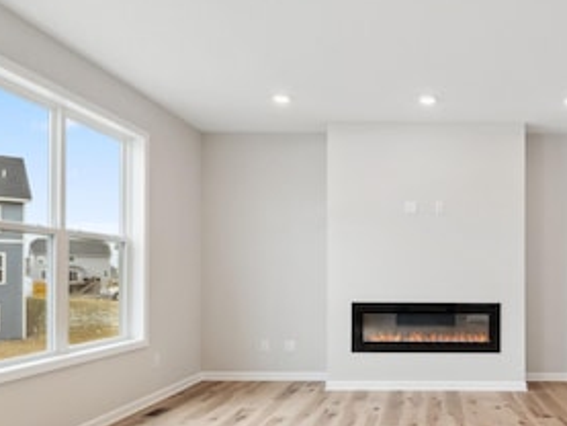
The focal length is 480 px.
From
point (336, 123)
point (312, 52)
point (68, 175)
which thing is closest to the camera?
point (312, 52)

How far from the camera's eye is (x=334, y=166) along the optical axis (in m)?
5.09

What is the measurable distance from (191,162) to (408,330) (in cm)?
290

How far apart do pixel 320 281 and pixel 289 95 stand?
2000 millimetres

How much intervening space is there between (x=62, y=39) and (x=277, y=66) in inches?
53.7

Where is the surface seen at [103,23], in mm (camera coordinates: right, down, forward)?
(-980, -1111, 3587)

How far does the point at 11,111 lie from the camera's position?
3.78 meters

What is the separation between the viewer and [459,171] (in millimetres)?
4714

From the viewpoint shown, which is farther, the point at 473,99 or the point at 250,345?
the point at 250,345

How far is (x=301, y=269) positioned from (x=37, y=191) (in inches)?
96.7

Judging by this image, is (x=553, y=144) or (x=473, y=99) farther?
(x=553, y=144)

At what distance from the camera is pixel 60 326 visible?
12.9 feet

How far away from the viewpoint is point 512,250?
4.44 m

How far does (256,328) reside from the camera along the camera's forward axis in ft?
18.1

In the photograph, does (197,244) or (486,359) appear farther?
(197,244)

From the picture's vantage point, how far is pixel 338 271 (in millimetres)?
4960

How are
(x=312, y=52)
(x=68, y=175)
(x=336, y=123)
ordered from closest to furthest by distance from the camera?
(x=312, y=52) → (x=68, y=175) → (x=336, y=123)

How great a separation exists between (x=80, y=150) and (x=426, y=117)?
2.90m

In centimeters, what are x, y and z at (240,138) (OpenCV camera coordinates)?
(-35, -78, 587)

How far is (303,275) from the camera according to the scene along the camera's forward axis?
5450mm

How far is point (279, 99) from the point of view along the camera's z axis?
460cm

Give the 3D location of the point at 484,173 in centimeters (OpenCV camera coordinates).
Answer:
(204, -42, 464)

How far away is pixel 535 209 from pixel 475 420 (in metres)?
2.53
